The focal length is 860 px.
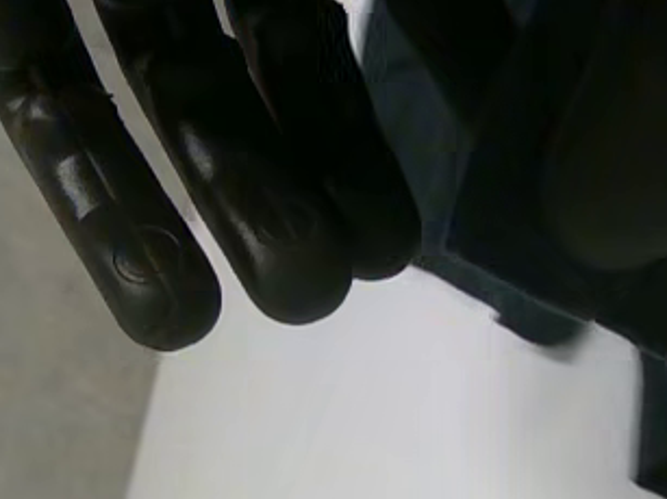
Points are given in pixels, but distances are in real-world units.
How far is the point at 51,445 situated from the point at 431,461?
0.50m

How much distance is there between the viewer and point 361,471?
0.48 m

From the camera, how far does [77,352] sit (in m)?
0.82

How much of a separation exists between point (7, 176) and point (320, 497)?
1.470 ft

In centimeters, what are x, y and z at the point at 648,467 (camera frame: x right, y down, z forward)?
(11.6, 8.0, 30.1)

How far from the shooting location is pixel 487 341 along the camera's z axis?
1.344ft

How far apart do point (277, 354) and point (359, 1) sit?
26.3 cm

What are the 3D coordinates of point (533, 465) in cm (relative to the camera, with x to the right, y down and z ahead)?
(8.7, 9.4, 35.8)

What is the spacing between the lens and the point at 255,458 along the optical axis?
0.61 meters

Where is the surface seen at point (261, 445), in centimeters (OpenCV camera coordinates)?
(-5.0, 14.0, 60.0)

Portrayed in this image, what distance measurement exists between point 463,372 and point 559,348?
67 millimetres

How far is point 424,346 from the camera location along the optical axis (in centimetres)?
45.6

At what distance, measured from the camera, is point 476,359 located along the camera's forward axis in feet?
1.36

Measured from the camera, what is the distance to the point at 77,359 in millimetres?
816

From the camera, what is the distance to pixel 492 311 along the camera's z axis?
1.358ft

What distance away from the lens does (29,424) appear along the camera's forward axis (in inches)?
31.39
